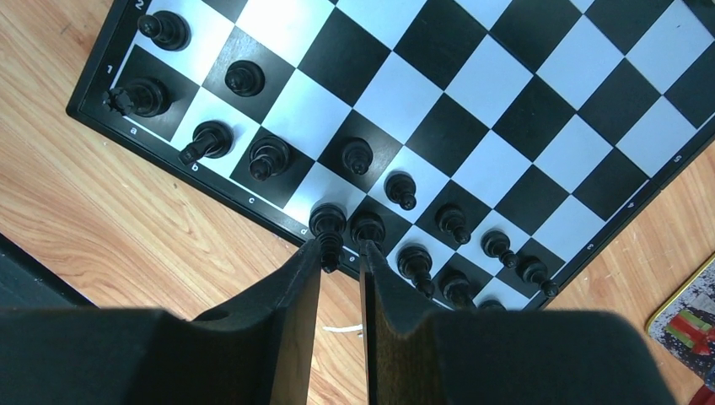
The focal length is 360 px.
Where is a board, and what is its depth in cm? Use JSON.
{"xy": [534, 103], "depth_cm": 17.9}
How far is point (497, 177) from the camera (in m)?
0.192
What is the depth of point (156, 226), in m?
0.206
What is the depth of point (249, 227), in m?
0.210
